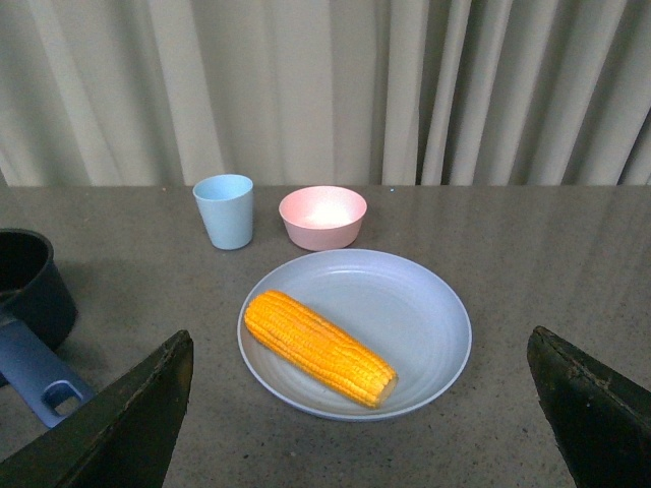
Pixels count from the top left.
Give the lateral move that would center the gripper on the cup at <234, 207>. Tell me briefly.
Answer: Estimate: 12.6 centimetres to the left.
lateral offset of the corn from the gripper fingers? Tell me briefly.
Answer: My estimate is 2.8 centimetres to the left.
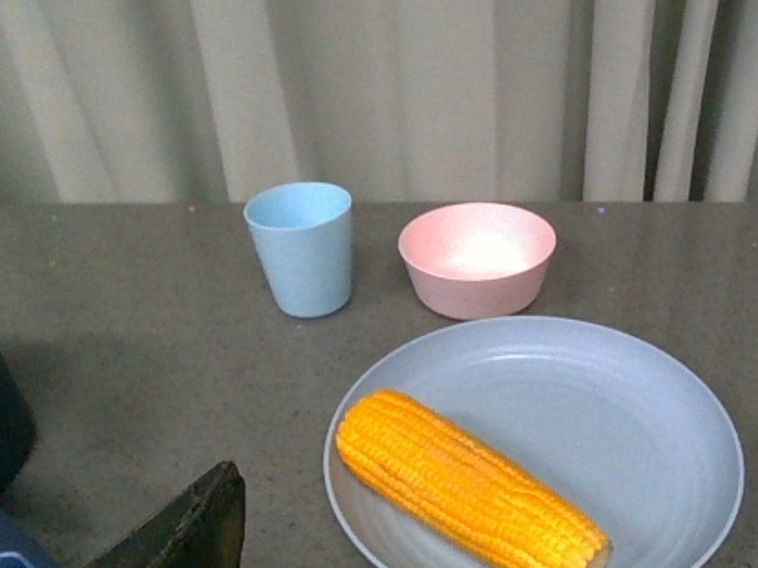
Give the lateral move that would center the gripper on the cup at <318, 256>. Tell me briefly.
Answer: Estimate: 12.8 centimetres to the left.
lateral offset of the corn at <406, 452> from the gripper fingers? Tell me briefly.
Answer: My estimate is 4.8 centimetres to the left.
